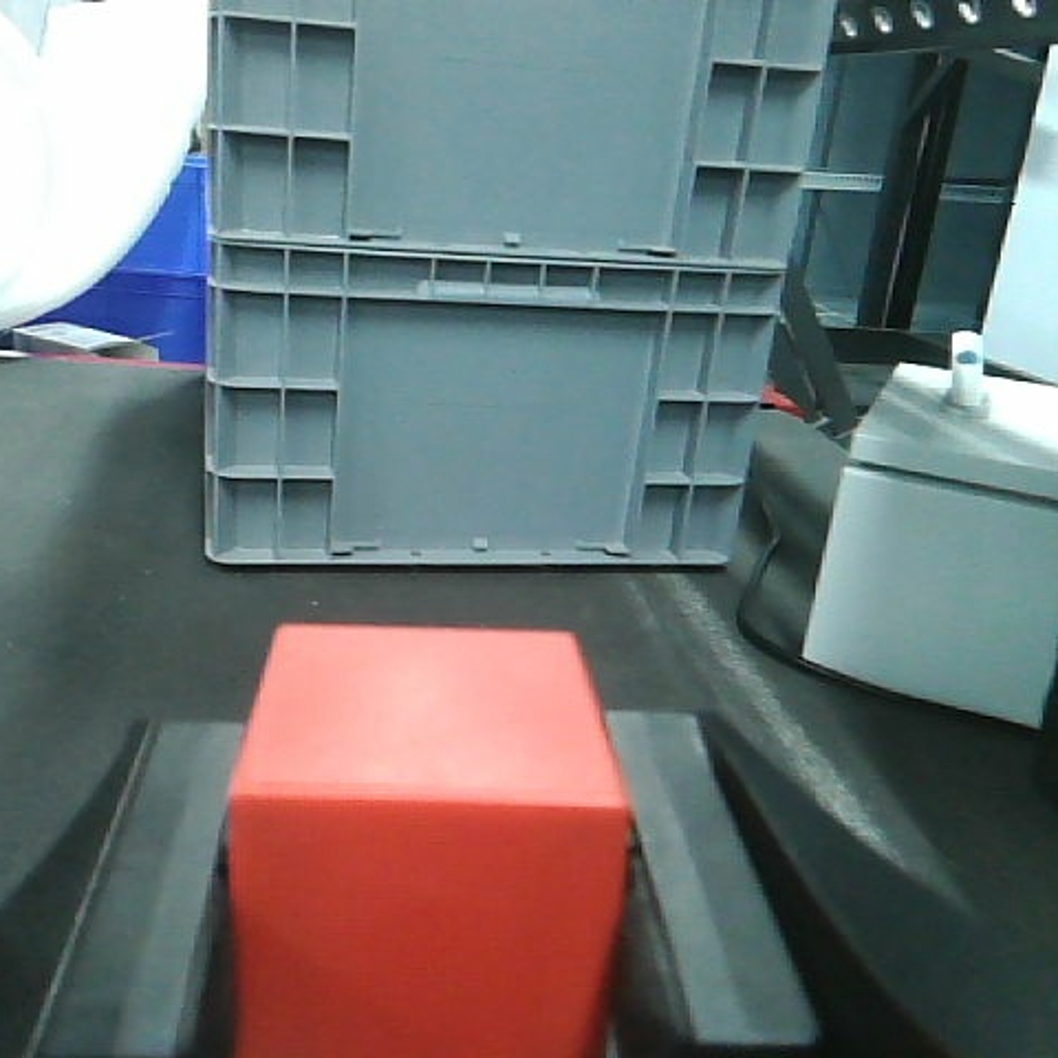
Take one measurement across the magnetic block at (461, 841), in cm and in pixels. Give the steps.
Actual size ≈ 3.3 cm
Edges: (230, 841), (627, 841)
Apparent size = 627 − 230 = 397 px
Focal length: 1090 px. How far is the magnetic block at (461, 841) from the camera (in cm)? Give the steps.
Distance = focal length × actual size ÷ apparent size = 1090 × 3.3 ÷ 397 = 9.1 cm
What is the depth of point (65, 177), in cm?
128.2
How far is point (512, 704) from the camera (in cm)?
10.4
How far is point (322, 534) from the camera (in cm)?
78.6
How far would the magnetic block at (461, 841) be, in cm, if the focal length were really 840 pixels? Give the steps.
Distance = focal length × actual size ÷ apparent size = 840 × 3.3 ÷ 397 = 7.0 cm
